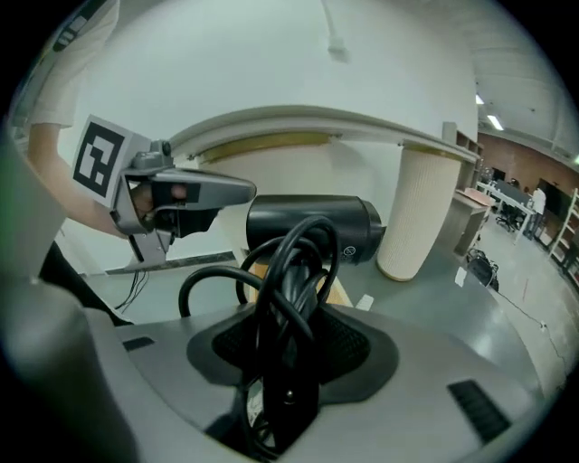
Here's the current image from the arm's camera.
Q1. Estimate how far from the lens point (394, 273) is. (in mm) Digits only.
A1. 695

Q2. Estimate how far from the lens point (381, 259) is. (in mm) Digits only.
A2. 773

Q3. Estimate how far from the lens point (179, 283) is. (in mm) Digits only.
A3. 825

Q4. Estimate how far from the lens point (371, 266) is. (in mm) Digits only.
A4. 839

Q5. Estimate how far from the lens point (353, 290) is. (in mm) Digits only.
A5. 721

